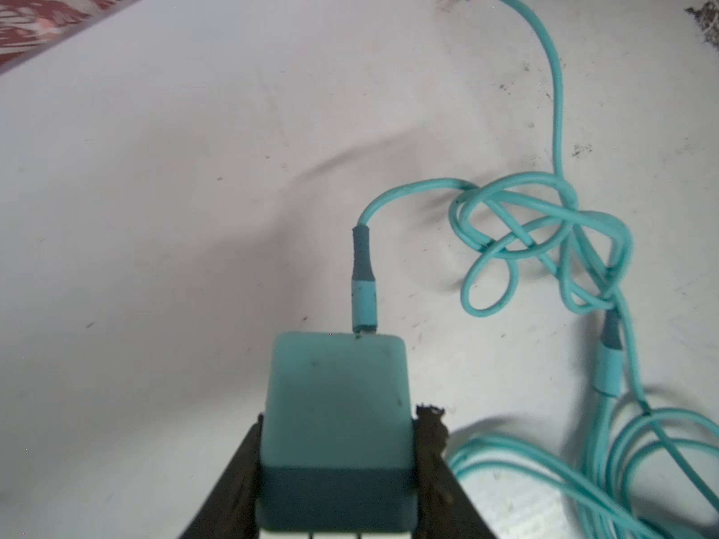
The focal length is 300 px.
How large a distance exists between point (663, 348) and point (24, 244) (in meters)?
0.379

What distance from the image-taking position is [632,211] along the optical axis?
0.578 feet

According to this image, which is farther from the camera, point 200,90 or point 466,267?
point 200,90

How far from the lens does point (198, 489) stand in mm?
159

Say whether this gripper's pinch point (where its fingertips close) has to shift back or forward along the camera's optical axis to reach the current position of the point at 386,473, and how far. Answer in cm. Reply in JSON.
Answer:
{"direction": "back", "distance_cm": 1.9}

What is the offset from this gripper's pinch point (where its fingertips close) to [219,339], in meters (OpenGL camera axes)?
(-0.073, 0.011, -0.076)

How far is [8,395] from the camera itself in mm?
168

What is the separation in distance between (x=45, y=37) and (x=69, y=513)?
33.9 cm

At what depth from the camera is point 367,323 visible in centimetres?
9.7

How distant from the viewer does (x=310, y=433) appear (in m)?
0.077

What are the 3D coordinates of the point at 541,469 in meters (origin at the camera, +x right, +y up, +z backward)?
(0.088, -0.091, -0.158)

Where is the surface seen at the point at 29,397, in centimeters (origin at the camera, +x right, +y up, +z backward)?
(-20.0, -7.3, -16.8)

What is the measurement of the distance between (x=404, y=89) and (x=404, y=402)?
177 millimetres

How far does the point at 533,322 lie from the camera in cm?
16.8

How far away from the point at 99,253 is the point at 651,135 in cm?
33.6

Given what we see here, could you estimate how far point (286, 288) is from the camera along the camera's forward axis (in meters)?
0.174

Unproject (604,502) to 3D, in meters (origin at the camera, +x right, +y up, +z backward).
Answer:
(0.110, -0.098, -0.149)

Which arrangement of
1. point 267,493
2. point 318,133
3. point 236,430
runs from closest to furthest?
point 267,493 → point 236,430 → point 318,133

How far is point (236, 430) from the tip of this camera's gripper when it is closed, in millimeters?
97

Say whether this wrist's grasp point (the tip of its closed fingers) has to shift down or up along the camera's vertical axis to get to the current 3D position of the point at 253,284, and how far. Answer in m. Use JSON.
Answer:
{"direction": "up", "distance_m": 0.041}

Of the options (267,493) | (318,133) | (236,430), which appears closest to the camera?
(267,493)

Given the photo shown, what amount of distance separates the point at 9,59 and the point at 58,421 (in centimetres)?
28.9

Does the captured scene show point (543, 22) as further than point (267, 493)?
Yes

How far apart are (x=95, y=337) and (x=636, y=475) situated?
0.974ft

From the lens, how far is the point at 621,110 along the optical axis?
186 millimetres

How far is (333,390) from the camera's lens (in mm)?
82

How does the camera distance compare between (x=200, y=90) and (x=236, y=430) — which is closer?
(x=236, y=430)
